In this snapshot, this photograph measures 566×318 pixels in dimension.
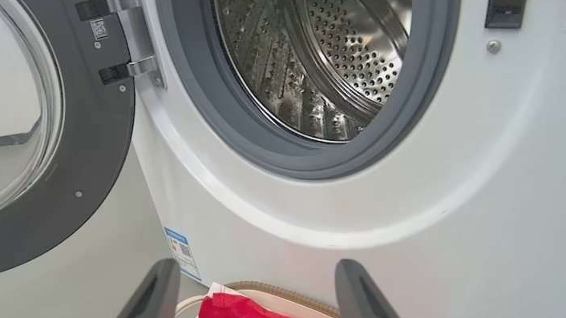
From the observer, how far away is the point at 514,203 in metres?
0.285

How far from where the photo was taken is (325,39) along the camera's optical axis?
2.189ft

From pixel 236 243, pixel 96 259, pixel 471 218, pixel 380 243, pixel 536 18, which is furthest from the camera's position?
pixel 96 259

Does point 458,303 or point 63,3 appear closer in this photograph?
point 458,303

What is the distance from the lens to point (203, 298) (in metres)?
0.476

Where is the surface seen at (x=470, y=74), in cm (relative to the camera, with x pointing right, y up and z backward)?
(12.6, 5.6, -28.6)

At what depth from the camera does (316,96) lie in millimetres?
683

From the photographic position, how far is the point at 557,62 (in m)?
0.241

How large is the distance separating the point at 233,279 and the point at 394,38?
44.3 cm

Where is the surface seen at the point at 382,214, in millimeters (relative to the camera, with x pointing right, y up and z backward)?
(93, -52, -377)

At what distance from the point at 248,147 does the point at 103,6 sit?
0.735 ft

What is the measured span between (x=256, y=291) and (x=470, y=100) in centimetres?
33.2

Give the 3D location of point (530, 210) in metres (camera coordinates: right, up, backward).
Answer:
(0.168, -0.036, -0.280)

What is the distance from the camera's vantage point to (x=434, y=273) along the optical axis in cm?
34.9

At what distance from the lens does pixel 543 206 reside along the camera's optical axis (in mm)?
274

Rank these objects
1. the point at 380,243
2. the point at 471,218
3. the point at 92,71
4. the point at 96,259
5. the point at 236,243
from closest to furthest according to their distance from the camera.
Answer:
the point at 471,218, the point at 380,243, the point at 92,71, the point at 236,243, the point at 96,259

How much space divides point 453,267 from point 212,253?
356mm

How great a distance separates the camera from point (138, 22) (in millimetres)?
465

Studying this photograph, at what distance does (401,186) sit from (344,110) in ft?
1.151

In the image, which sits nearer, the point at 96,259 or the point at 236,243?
the point at 236,243

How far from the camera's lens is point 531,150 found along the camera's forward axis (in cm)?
26.6

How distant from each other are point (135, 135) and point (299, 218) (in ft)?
0.921
